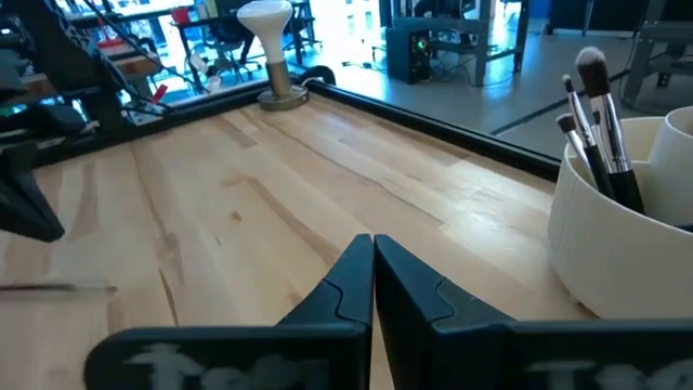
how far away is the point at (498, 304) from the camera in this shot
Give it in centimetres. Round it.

roughly 24 cm

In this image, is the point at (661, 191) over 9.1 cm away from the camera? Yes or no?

yes

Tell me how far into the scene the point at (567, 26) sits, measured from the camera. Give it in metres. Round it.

roughly 4.31 m

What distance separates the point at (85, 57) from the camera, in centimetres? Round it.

roughly 52 cm

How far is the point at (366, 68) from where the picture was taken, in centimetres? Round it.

roughly 423 cm

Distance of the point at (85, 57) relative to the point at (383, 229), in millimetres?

roughly 520 mm

